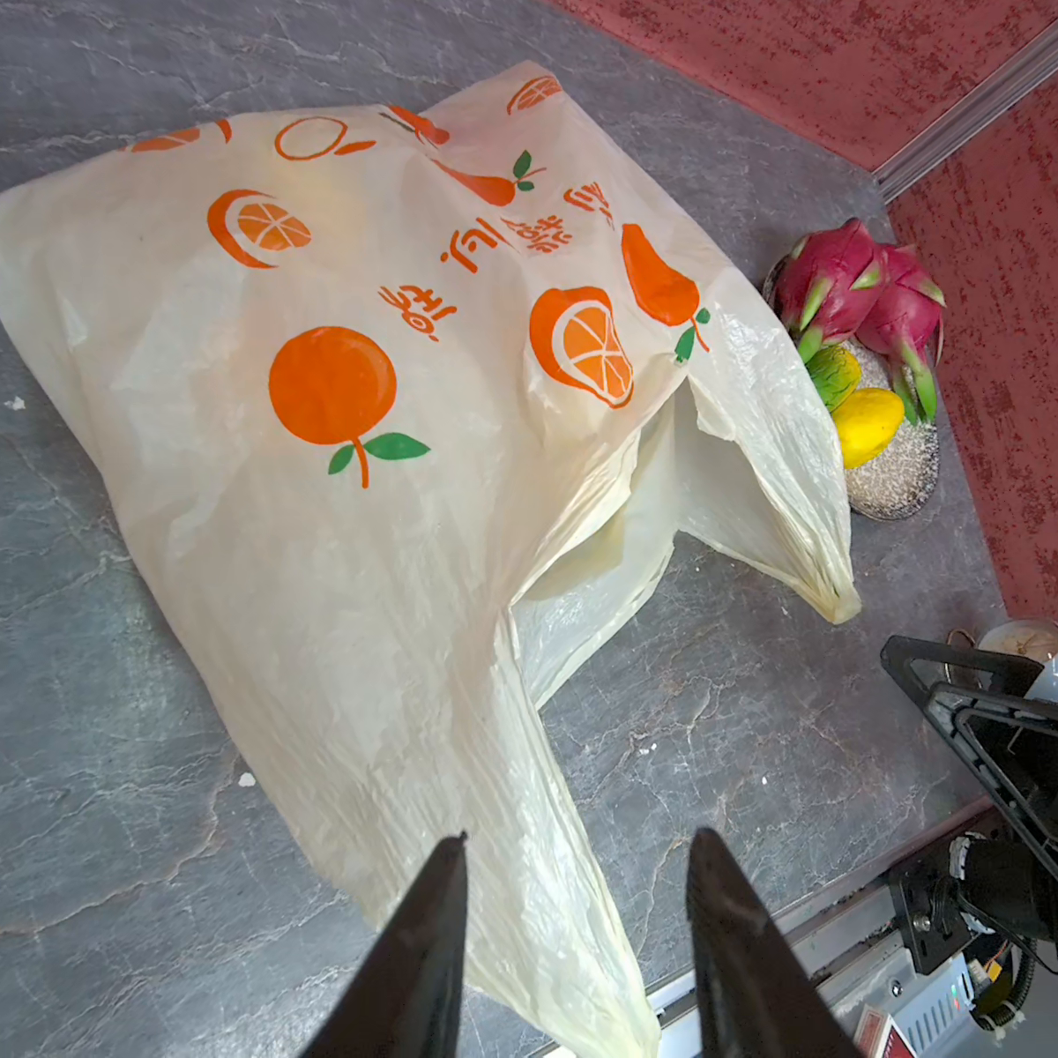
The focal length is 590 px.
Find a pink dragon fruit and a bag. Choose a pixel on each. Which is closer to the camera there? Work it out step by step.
Pink dragon fruit: pixel (828, 284), depth: about 50.6 cm
Bag: pixel (364, 328), depth: about 22.1 cm
Compare the depths: 22.1 < 50.6
Answer: bag
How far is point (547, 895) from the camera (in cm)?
17.1
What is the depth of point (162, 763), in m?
0.250
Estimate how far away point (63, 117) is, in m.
0.294
